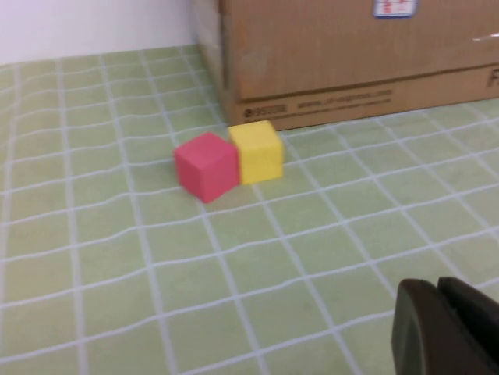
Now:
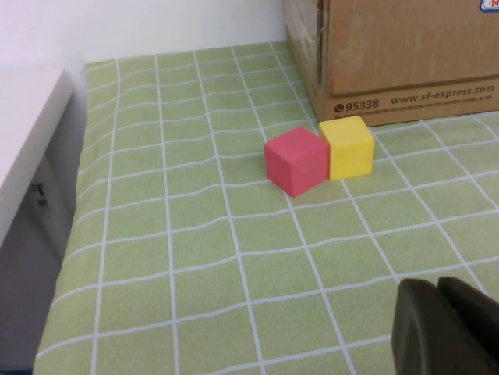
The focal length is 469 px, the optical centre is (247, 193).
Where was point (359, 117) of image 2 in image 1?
[267, 122]
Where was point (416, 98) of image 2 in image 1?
[321, 103]
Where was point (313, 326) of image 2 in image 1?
[227, 334]
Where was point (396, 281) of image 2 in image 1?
[306, 283]
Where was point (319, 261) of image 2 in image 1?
[232, 267]
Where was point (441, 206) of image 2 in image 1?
[347, 206]
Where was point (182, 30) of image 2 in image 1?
[86, 32]
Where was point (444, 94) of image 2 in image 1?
[346, 99]
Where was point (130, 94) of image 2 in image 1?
[30, 100]
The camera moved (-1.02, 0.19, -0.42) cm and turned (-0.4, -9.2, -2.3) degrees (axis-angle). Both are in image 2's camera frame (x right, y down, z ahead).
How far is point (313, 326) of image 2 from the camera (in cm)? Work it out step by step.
In image 1: (227, 334)
Lens distortion: small
Without the rotation = (227, 334) rotated by (0.4, 9.2, 2.3) degrees = (297, 332)
Disparity in x = 297 - 313 = -16 px
Pixels from centre = 297 - 247 = 50 px
Depth = (focal length * move right - pixels from centre * move ahead) / disparity = (469 * (-1.02) - 50 * (-0.42)) / (-16) = (-478.38 - (-21)) / (-16) = -457.38 / (-16) = 28.6 cm
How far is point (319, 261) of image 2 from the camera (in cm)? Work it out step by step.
In image 1: (232, 267)
Lens distortion: small
Without the rotation = (232, 267) rotated by (0.4, 9.2, 2.3) degrees = (305, 265)
Disparity in x = 305 - 319 = -14 px
Pixels from centre = 305 - 247 = 58 px
Depth = (focal length * move right - pixels from centre * move ahead) / disparity = (469 * (-1.02) - 58 * (-0.42)) / (-14) = (-478.38 - (-24.36)) / (-14) = -454.02 / (-14) = 32.4 cm
